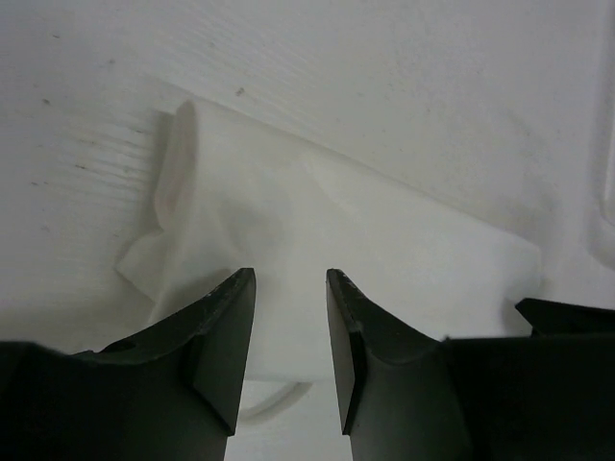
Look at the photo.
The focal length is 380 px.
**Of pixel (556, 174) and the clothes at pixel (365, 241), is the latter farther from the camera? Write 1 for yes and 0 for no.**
0

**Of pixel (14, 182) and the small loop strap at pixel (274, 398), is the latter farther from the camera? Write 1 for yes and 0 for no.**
1

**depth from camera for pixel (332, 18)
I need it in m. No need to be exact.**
roughly 0.21 m

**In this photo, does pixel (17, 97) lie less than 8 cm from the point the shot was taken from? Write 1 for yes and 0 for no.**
0

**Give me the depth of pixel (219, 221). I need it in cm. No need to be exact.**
roughly 16 cm

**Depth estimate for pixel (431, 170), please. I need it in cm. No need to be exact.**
roughly 27 cm

